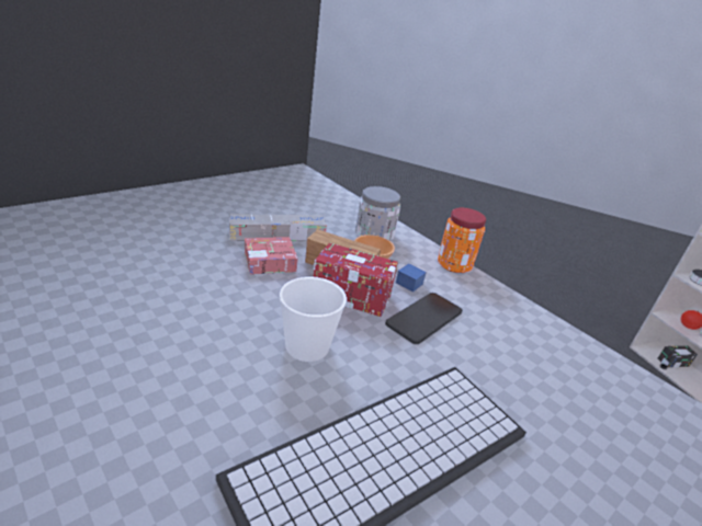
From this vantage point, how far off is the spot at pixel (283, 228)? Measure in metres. 0.937 m
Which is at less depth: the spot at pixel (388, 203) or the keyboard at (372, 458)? the keyboard at (372, 458)
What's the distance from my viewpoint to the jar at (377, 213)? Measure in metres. 0.954 m
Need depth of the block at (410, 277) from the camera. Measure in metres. 0.848 m
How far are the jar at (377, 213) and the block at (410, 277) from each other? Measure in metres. 0.174 m
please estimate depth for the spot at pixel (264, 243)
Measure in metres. 0.873 m
